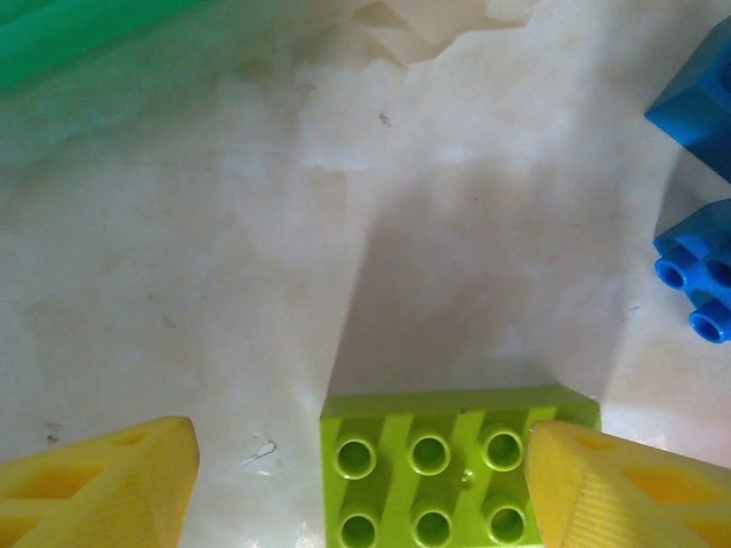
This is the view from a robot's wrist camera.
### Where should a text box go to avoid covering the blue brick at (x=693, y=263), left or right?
left

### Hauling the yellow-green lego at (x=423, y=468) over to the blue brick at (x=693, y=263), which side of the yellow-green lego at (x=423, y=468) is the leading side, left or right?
right

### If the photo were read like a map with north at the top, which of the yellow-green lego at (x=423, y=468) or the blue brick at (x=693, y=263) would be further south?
the yellow-green lego

